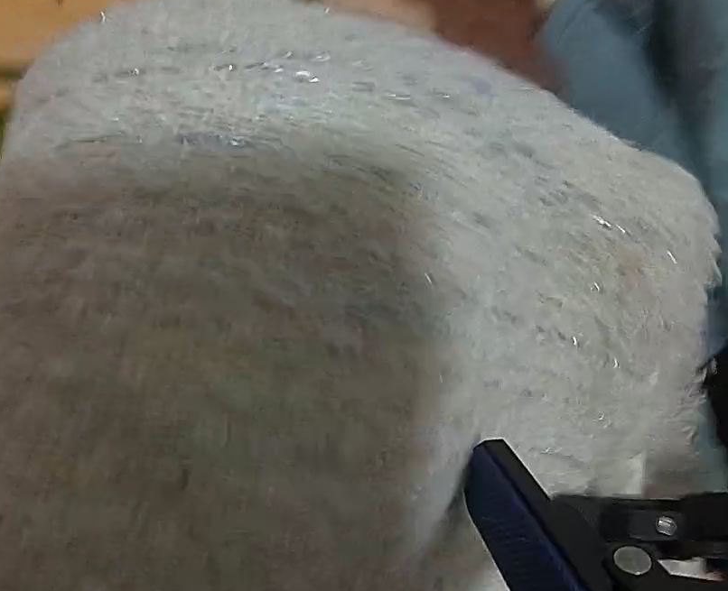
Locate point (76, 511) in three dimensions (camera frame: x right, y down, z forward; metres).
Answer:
(-0.042, 0.034, 0.071)

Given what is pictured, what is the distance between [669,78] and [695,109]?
0.151 ft

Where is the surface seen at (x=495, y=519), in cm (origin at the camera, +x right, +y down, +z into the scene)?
(2.7, 4.3, 10.0)

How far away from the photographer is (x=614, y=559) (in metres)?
0.074

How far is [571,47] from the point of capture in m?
0.469

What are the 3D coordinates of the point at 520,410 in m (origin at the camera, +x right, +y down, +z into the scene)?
(0.038, 0.027, 0.125)

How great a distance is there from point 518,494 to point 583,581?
2.5cm

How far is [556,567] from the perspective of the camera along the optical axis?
0.252ft

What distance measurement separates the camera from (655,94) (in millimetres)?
459

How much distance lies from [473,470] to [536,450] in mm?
28

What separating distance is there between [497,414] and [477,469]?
0.049 ft

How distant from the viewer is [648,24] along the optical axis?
465mm

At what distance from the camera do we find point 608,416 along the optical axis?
148mm

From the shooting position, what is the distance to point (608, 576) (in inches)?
2.79

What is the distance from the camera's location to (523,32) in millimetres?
490

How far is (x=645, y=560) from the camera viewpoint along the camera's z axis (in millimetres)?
72
